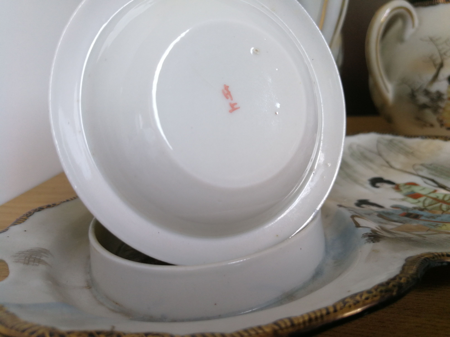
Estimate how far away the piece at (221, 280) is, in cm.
15.2
